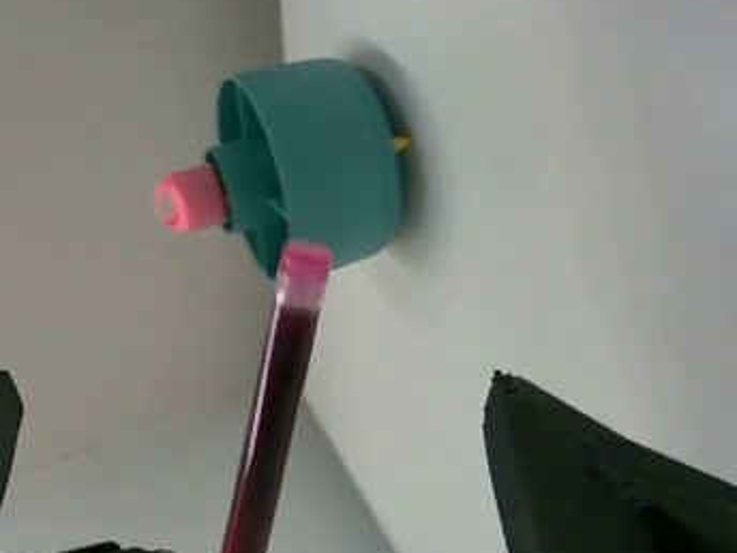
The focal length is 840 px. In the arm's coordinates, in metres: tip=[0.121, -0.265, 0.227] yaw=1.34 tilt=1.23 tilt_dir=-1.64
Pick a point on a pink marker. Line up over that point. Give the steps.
Pink marker: pixel (178, 198)
Going straight down, the gripper lands: right of the picture
Gap right in the picture ≈ -0.286 m
Gap up in the picture ≈ -0.304 m
Picture right, in the arm's axes = (cos(yaw), sin(yaw)) = (cos(1.34), sin(1.34)) = (0.229, 0.973)
Picture up, in the arm's axes = (-sin(yaw), cos(yaw)) = (-0.973, 0.229)
Move = gap right · picture right + gap up · picture up = -0.286 · (0.229, 0.973) + (-0.304) · (-0.973, 0.229) = (0.230, -0.348) m
Goal = tip + move = (0.121, -0.265) + (0.230, -0.348) = (0.351, -0.613) m
Distance to move = √(0.230² + (-0.348)²) = 0.417 m
Already lined up (within 0.02 m)? 0.417 ≥ 0.02, so no
